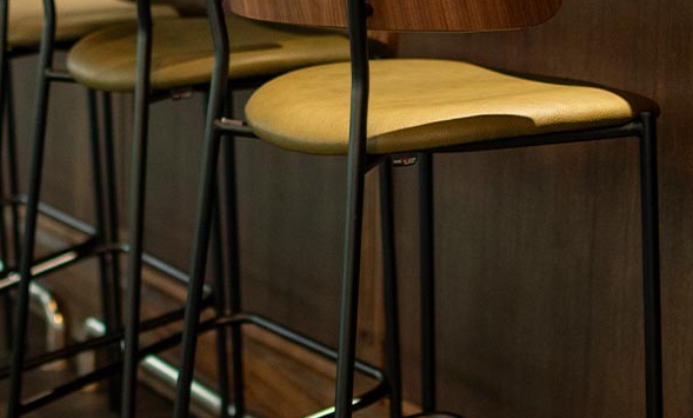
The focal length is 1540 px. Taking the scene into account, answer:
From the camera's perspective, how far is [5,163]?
3.59 m

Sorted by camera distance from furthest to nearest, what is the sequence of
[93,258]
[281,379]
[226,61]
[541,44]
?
1. [93,258]
2. [281,379]
3. [541,44]
4. [226,61]

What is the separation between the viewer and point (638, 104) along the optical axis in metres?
1.60

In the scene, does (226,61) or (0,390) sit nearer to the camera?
(226,61)

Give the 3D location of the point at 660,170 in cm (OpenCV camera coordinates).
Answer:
(36, -5, 183)

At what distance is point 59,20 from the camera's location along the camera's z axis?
2329 millimetres

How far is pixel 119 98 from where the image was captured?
3041 millimetres

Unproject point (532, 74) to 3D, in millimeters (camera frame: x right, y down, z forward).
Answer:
(209, -152, 1766)

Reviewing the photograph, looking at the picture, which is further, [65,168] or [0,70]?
[65,168]

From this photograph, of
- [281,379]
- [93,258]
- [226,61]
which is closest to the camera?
[226,61]

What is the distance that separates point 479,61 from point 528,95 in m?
0.52

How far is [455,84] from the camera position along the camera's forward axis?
168 cm

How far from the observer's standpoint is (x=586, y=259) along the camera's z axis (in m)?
1.97

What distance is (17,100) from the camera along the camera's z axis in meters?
3.51

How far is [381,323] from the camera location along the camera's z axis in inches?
91.7

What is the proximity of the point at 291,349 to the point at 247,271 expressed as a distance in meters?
0.18

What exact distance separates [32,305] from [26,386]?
1.65 feet

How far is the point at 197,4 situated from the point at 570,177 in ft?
3.07

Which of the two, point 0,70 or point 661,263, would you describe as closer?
point 661,263

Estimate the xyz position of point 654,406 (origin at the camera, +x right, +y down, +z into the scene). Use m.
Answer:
(0.32, 0.20, 1.64)

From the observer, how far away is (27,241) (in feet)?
7.14

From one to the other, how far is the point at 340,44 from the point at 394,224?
30 centimetres

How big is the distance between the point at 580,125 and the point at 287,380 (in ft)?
3.73
